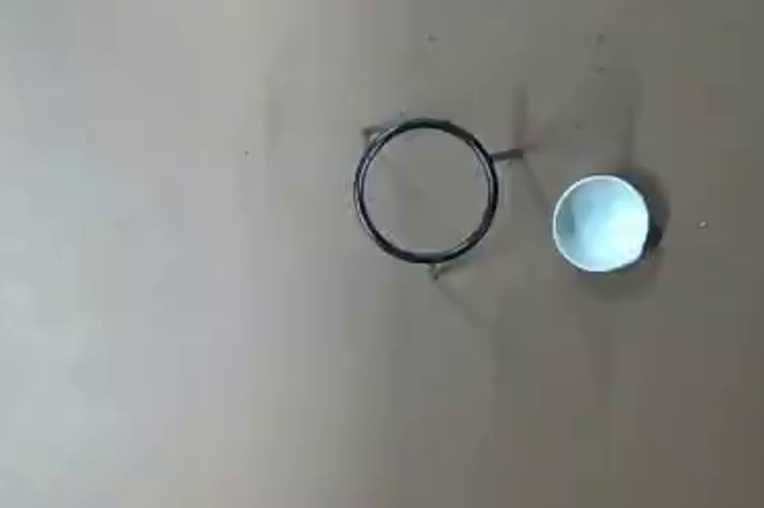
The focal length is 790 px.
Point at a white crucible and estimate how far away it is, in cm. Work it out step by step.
Position in the image: (603, 221)
Opposite edges: (552, 223), (650, 223)
Span in the image = 650 - 552 = 98 px
Physical span ≈ 6.8 cm
Depth = focal length × physical span / span in the image = 790 × 6.8 / 98 = 54.8 cm
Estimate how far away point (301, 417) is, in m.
0.608
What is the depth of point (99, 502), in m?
0.628
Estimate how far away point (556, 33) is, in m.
0.549
